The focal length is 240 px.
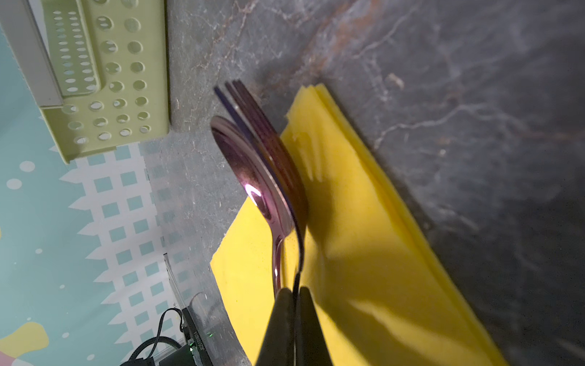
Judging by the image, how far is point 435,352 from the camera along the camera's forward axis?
6.4 centimetres

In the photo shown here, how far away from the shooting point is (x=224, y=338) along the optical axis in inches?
11.03

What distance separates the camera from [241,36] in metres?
0.10

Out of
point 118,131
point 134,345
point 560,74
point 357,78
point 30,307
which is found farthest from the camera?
point 134,345

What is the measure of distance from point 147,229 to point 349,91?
718 mm

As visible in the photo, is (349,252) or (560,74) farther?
(349,252)

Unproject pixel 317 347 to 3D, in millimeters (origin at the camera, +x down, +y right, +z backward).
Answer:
(41, 7, -68)

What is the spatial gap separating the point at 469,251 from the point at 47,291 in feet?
2.59

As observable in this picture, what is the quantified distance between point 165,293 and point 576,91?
0.85 m

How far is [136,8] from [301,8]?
14.8 centimetres

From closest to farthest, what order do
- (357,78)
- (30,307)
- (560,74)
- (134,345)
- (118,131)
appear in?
(560,74) → (357,78) → (118,131) → (30,307) → (134,345)

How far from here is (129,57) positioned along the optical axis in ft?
0.57

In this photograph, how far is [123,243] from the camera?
0.62 meters

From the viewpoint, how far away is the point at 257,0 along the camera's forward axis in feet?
0.28

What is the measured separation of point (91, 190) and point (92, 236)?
10.3 cm

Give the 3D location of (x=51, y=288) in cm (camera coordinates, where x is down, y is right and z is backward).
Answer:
(21.6, -53.1, -55.6)

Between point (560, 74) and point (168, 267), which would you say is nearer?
point (560, 74)

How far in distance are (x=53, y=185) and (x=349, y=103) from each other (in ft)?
2.26

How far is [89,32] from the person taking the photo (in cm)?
15.0

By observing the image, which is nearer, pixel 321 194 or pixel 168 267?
pixel 321 194

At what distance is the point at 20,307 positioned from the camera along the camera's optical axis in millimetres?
531

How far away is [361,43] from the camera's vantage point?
58 mm

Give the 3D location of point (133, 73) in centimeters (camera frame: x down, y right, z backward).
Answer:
(-7.9, -12.2, -18.3)
